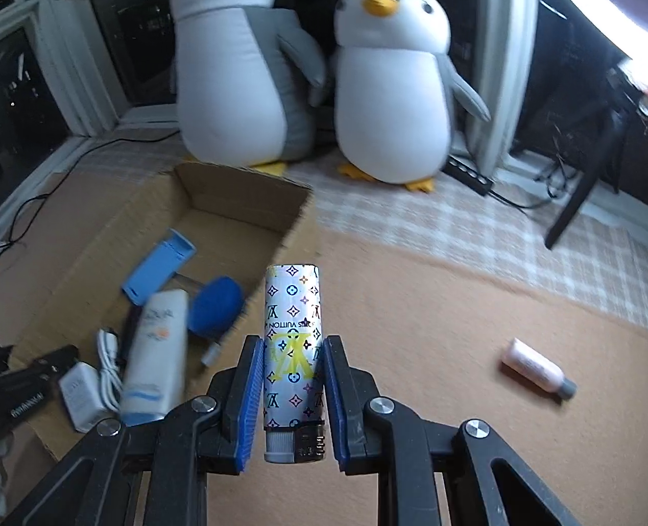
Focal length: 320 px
How far apart are the point at <129, 363> and the point at <324, 318> in real space, point to point?
Answer: 5.9 inches
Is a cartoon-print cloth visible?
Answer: no
Find the box. Give the pixel, then the depth in inches.
Answer: <239, 187>, 10.7 inches
What's the distance from my viewpoint to the point at <129, 188>?
Answer: 14.5 inches
Any checked cloth in view?
Answer: yes
